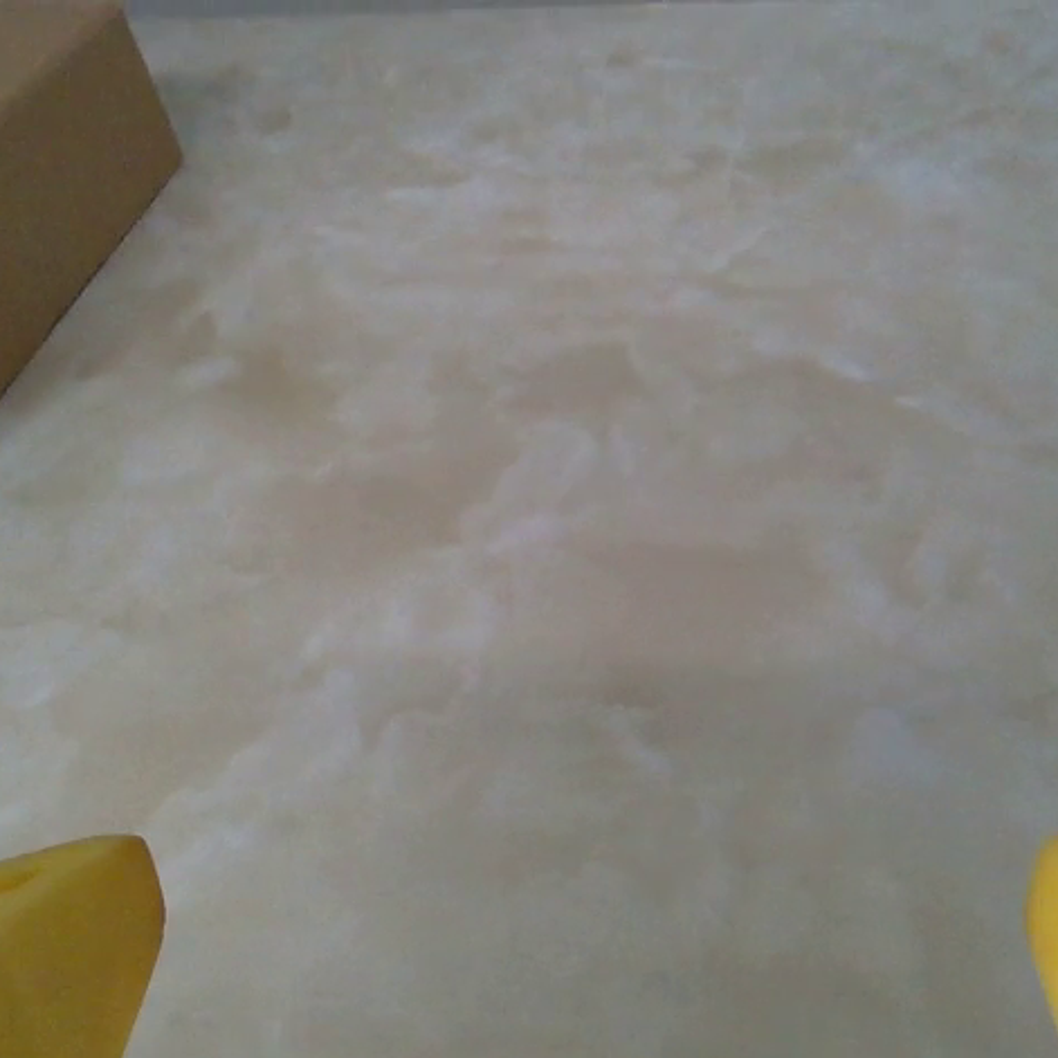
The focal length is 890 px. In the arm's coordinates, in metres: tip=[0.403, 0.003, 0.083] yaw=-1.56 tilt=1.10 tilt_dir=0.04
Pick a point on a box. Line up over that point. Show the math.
Box: pixel (23, 144)
Spot straight below the gripper: (618, 1007)
Gap right in the image ≈ -0.160 m
Gap up in the image ≈ 0.208 m
Image right, in the arm's axes = (cos(yaw), sin(yaw)) = (cos(-1.56), sin(-1.56)) = (0.011, -1.000)
Image up, in the arm's axes = (-sin(yaw), cos(yaw)) = (1.000, 0.011)
Move = gap right × image right + gap up × image up = -0.160 × (0.011, -1.000) + 0.208 × (1.000, 0.011) = (0.206, 0.162) m
Goal = tip + move = (0.403, 0.003) + (0.206, 0.162) = (0.609, 0.165) m
Distance to move = √(0.206² + 0.162²) = 0.262 m
Lined up to begin with (within 0.02 m)? 0.262 ≥ 0.02, so no
